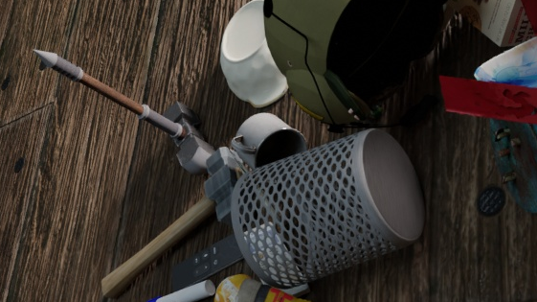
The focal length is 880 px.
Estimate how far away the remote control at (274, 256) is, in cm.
117.1
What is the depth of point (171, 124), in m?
1.292
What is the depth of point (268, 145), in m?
1.186
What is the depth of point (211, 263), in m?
1.281
